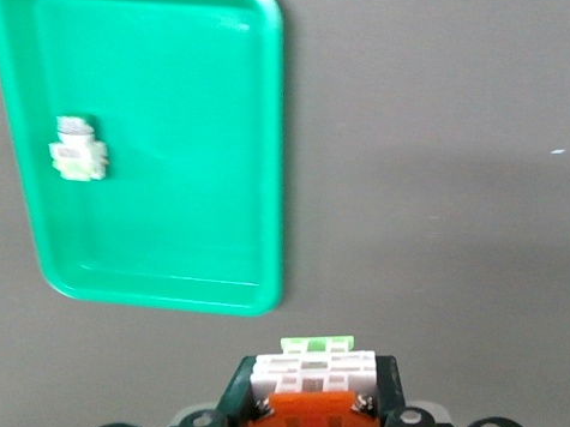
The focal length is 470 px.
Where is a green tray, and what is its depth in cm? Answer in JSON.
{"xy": [168, 56], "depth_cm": 43.8}
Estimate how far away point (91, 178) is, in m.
0.47
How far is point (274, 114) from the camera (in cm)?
41.9
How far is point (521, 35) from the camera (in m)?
0.41
